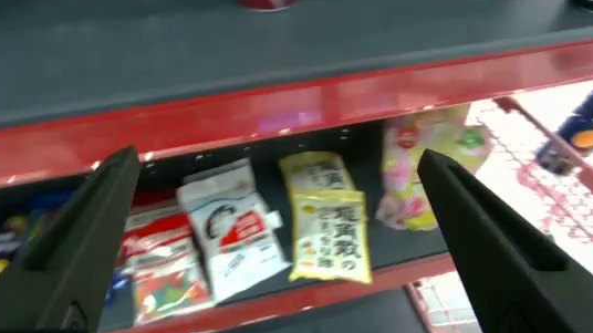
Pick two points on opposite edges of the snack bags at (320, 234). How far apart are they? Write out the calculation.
True size ≈ 12.7 cm
Edge pixels: (294, 234), (366, 236)
Apparent size = √((366 - 294)² + (236 - 234)²) = 72 px
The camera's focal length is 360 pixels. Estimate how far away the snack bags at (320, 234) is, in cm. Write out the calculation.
Distance from the camera = focal length · true size / apparent size = 360 · 12.7 / 72 = 63.5 cm
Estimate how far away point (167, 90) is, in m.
0.276
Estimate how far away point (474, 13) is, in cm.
34.9
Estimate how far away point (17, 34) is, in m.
0.358
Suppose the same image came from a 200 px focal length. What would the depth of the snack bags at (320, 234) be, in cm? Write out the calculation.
Distance from the camera = focal length · true size / apparent size = 200 · 12.7 / 72 = 35.3 cm
